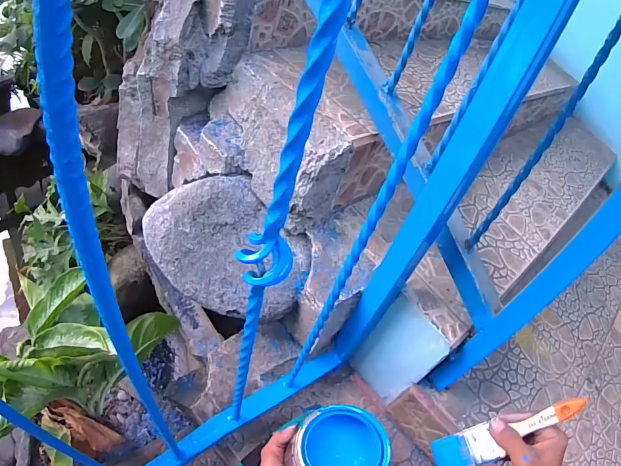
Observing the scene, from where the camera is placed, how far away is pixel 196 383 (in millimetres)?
815

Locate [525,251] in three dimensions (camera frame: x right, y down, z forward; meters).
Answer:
(0.448, 0.042, 0.760)

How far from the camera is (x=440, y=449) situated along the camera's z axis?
413 mm

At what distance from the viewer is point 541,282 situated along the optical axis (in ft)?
1.447

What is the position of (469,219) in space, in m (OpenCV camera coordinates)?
(0.323, -0.027, 0.781)

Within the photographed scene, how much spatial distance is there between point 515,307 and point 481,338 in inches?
3.59

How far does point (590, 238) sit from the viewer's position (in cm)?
38.1

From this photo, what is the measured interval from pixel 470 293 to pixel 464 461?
245 millimetres

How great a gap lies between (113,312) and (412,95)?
69.6 cm

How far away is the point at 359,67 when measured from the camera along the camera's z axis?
0.556 metres

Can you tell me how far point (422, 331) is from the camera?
24.09 inches

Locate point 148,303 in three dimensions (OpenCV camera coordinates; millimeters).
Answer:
(-515, 224, 1197)

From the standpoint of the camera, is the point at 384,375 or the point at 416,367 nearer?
the point at 416,367

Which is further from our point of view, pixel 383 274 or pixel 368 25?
pixel 368 25

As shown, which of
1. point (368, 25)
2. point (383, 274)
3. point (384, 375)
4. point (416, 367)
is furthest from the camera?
point (368, 25)

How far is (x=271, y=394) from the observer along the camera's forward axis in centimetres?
69.7

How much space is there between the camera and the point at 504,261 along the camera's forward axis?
72.3cm

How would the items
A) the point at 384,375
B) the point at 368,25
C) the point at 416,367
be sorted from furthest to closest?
the point at 368,25
the point at 384,375
the point at 416,367

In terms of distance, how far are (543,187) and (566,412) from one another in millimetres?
788

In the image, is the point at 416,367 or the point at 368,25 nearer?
the point at 416,367

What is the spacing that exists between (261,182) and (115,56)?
82.3cm

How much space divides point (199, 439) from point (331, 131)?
568mm

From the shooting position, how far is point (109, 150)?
1.136 m
